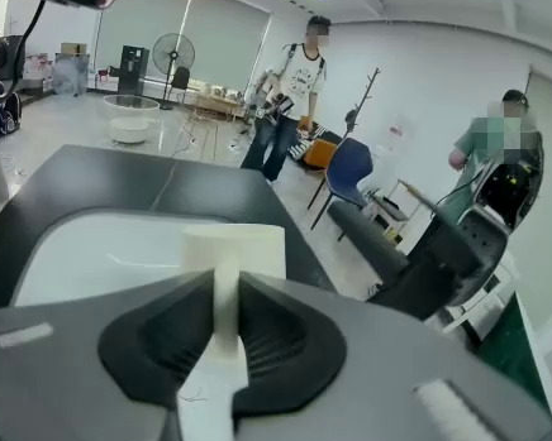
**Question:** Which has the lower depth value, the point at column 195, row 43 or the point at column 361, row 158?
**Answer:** The point at column 361, row 158, by the look of it.

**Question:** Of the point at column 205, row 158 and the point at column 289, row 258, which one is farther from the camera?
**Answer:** Probably the point at column 205, row 158.

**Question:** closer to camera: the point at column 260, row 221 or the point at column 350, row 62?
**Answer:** The nearer one is the point at column 260, row 221.

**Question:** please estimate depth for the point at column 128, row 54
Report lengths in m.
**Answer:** Roughly 1.8 metres from the viewpoint.

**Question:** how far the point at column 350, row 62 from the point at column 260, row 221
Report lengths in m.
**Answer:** My estimate is 3.9 metres.

